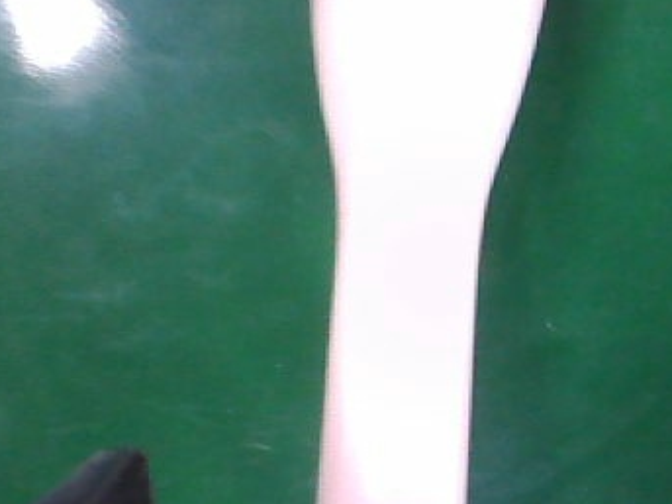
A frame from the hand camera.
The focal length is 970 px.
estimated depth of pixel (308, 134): 0.21 metres
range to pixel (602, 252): 0.22 metres
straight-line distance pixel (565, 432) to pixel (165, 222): 0.11 metres
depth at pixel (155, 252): 0.22 metres
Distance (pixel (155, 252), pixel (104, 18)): 0.05 metres
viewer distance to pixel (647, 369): 0.23 metres
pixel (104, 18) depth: 0.21 metres
